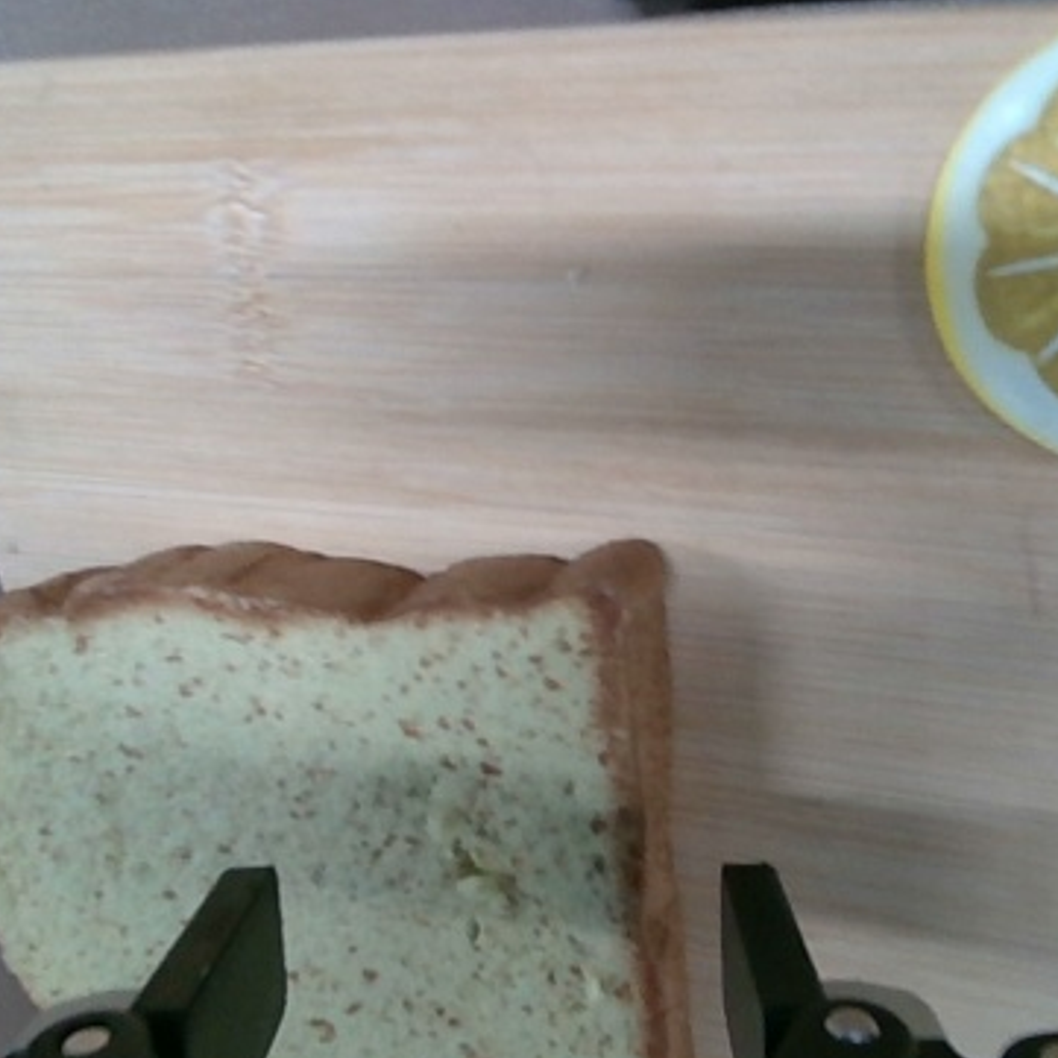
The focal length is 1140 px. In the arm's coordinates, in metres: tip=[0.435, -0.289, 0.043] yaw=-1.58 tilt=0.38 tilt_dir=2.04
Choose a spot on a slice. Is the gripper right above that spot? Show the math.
Slice: pixel (441, 748)
Going straight down, the gripper lands at: (540, 847)
Gap right in the image ≈ -0.016 m
Gap up in the image ≈ 0.015 m
Image right, in the arm's axes = (cos(yaw), sin(yaw)) = (cos(-1.58), sin(-1.58)) = (-0.009, -1.000)
Image up, in the arm's axes = (-sin(yaw), cos(yaw)) = (1.000, -0.009)
Move = gap right × image right + gap up × image up = -0.016 × (-0.009, -1.000) + 0.015 × (1.000, -0.009) = (0.015, 0.016) m
Goal = tip + move = (0.435, -0.289) + (0.015, 0.016) = (0.450, -0.273) m
Distance to move = √(0.015² + 0.016²) = 0.022 m
Lined up (within 0.02 m)? 0.022 ≥ 0.02, so no
